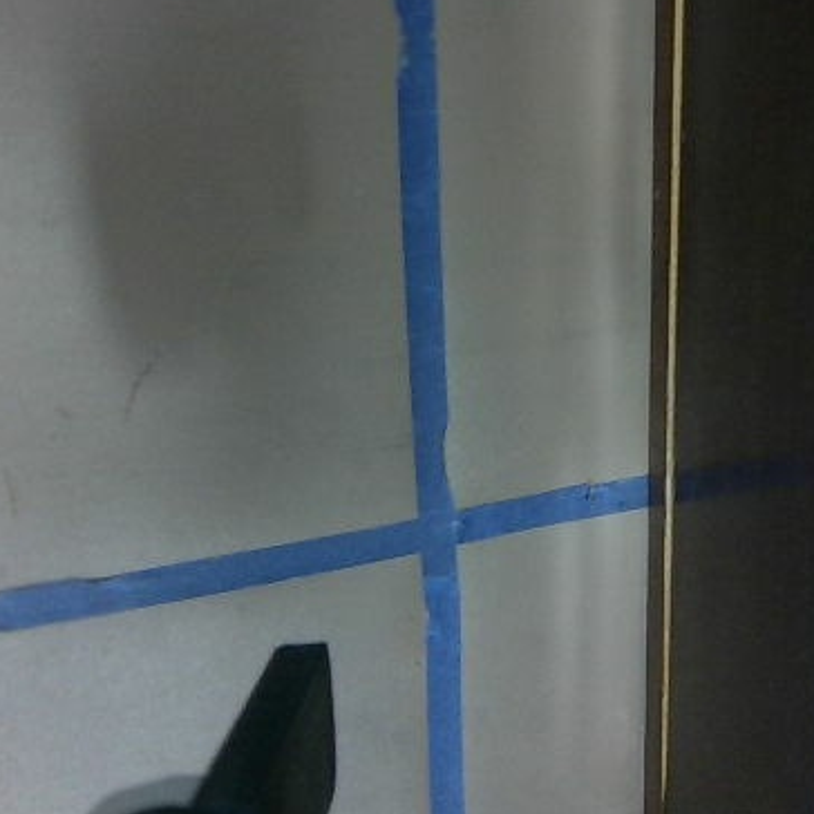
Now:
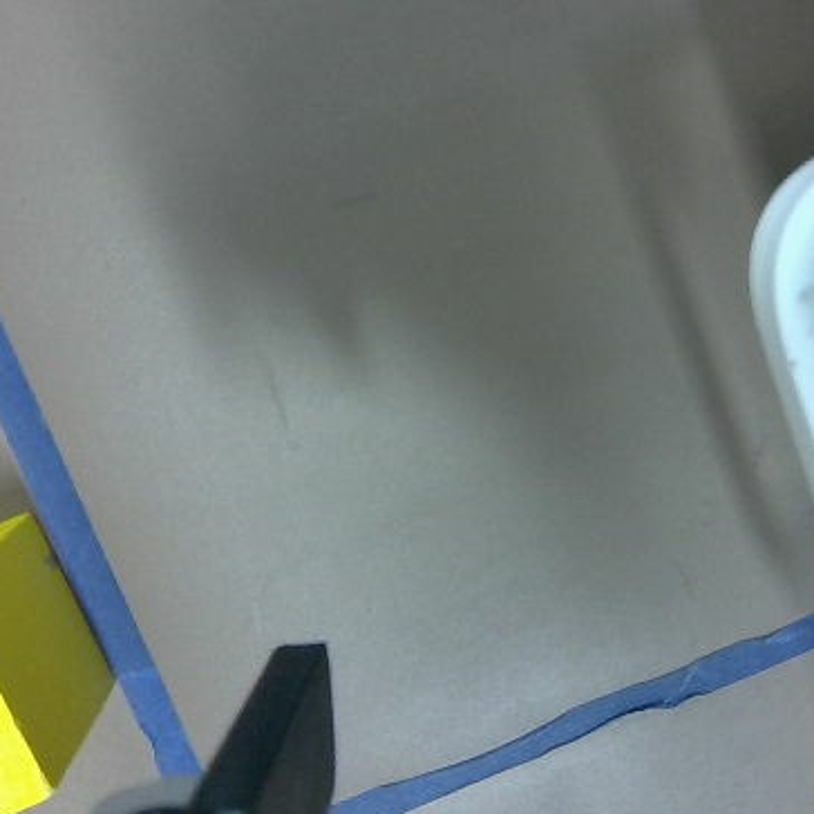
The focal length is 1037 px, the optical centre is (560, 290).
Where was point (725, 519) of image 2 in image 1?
[83, 437]
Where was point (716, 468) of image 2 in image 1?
[87, 376]
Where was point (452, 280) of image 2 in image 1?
out of view
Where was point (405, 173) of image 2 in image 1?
out of view
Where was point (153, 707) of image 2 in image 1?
out of view
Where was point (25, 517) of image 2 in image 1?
out of view
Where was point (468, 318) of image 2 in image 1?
out of view
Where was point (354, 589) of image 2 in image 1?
out of view
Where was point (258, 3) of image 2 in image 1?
out of view
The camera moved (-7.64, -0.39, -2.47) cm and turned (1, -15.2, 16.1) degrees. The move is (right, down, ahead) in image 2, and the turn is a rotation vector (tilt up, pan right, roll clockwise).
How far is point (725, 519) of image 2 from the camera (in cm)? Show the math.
Match in image 1: (83, 437)
Lens distortion: small
With the camera's turn undone = (83, 437) rotated by (-1, 15.2, -16.1) degrees = (438, 525)
Parallax in x = 438 − 725 = -287 px
Pixels from centre = 438 − 560 = -122 px
Depth = (focal length × move right − pixels from centre × move ahead) ÷ parallax = (1037 × (-7.64) − (-122) × (-2.47)) ÷ (-287) = (-7922.68 − 301.34) ÷ (-287) = -8224.02 ÷ (-287) = 28.7 cm
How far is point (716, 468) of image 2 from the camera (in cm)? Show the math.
Match in image 1: (87, 376)
Lens distortion: small
With the camera's turn undone = (87, 376) rotated by (-1, 15.2, -16.1) degrees = (426, 469)
Parallax in x = 426 − 716 = -290 px
Pixels from centre = 426 − 560 = -134 px
Depth = (focal length × move right − pixels from centre × move ahead) ÷ parallax = (1037 × (-7.64) − (-134) × (-2.47)) ÷ (-290) = (-7922.68 − 330.98) ÷ (-290) = -8253.66 ÷ (-290) = 28.5 cm
